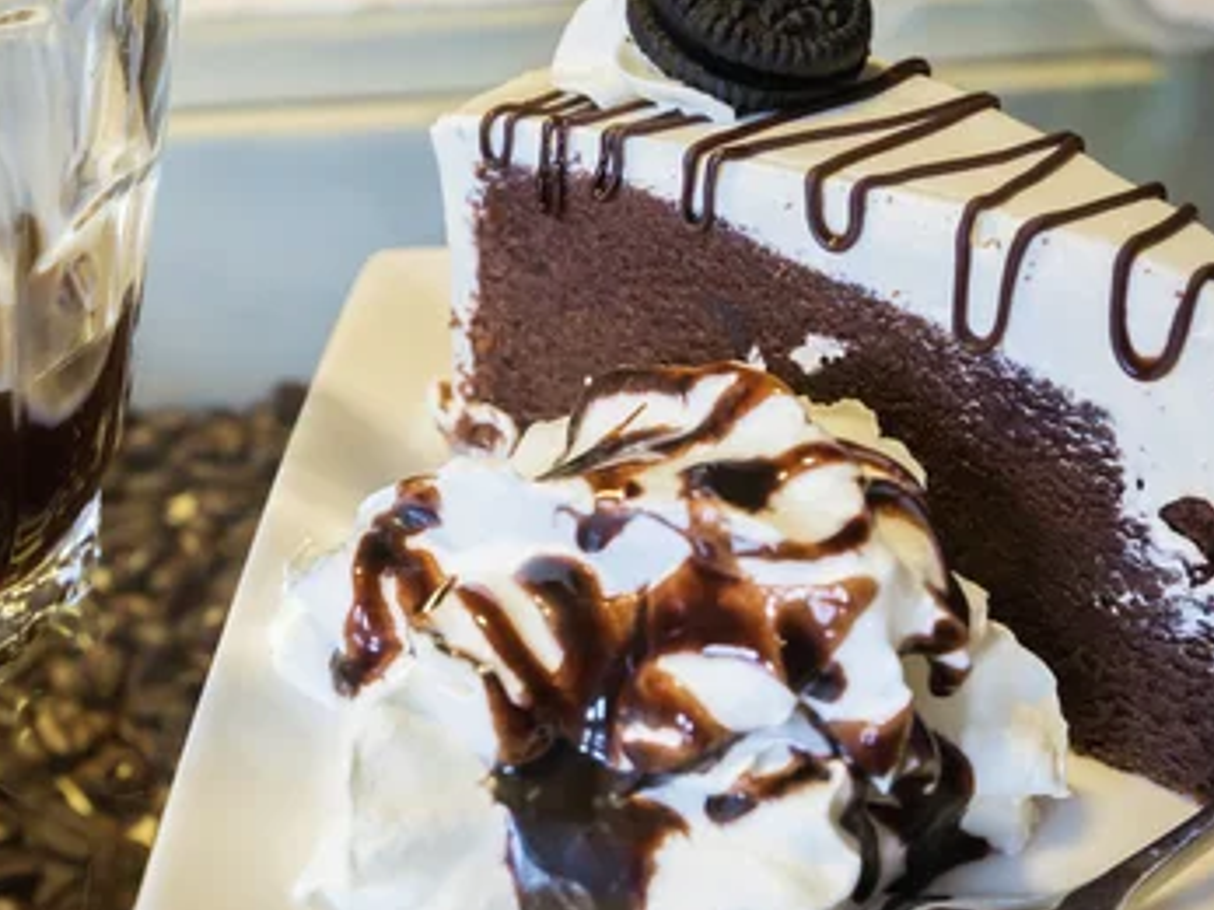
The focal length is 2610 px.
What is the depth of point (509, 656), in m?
0.308
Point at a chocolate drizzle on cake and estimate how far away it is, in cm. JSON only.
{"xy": [865, 187], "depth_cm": 34.0}
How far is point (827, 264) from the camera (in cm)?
34.9
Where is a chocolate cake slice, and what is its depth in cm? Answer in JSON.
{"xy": [960, 351], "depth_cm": 34.3}
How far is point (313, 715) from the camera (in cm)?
32.9
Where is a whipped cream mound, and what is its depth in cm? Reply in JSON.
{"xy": [655, 680], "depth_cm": 30.4}
